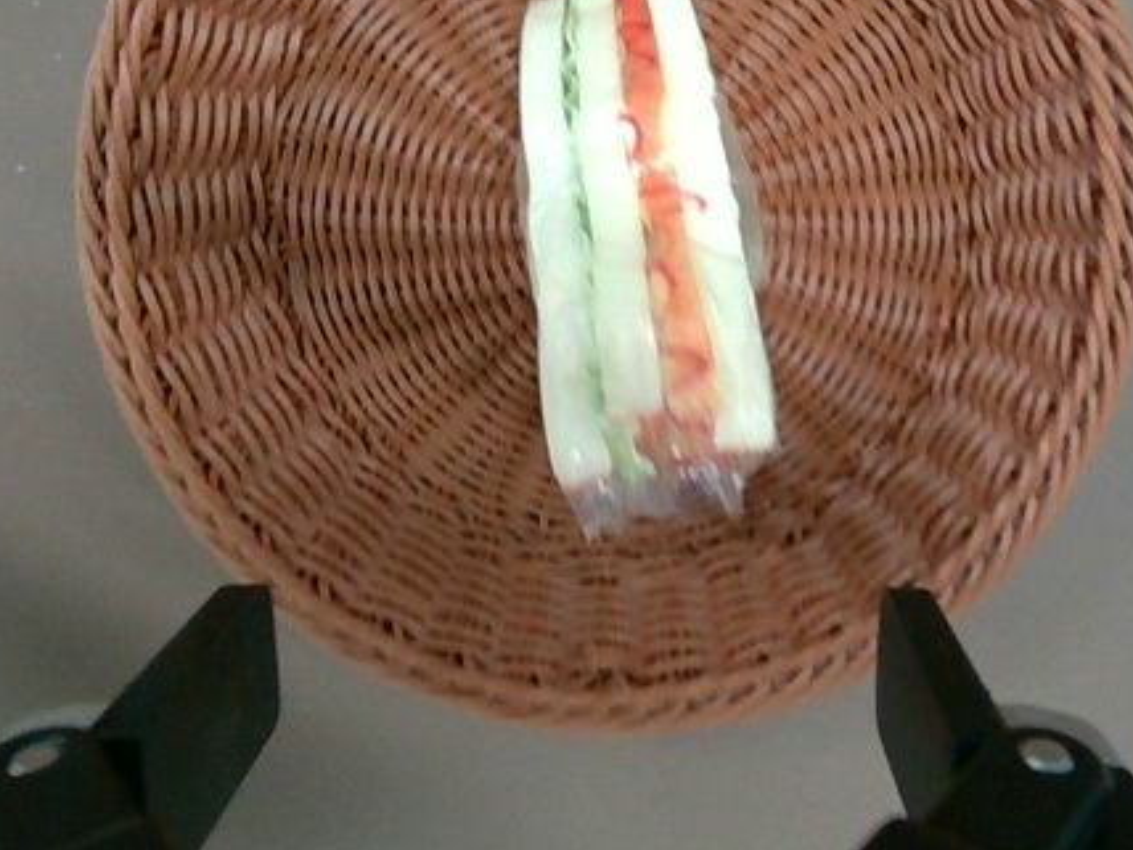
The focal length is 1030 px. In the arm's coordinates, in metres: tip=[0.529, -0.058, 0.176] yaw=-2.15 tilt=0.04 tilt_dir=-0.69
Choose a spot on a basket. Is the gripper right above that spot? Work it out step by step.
Basket: at (311, 287)
Going straight down, the gripper lands at: (599, 502)
Gap right in the image ≈ -0.097 m
Gap up in the image ≈ 0.029 m
Image right, in the arm's axes = (cos(yaw), sin(yaw)) = (cos(-2.15), sin(-2.15)) = (-0.547, -0.837)
Image up, in the arm's axes = (-sin(yaw), cos(yaw)) = (0.837, -0.547)
Move = gap right × image right + gap up × image up = -0.097 × (-0.547, -0.837) + 0.029 × (0.837, -0.547) = (0.077, 0.065) m
Goal = tip + move = (0.529, -0.058) + (0.077, 0.065) = (0.606, 0.007) m
Distance to move = √(0.077² + 0.065²) = 0.101 m
Lined up (within 0.02 m)? 0.101 ≥ 0.02, so no
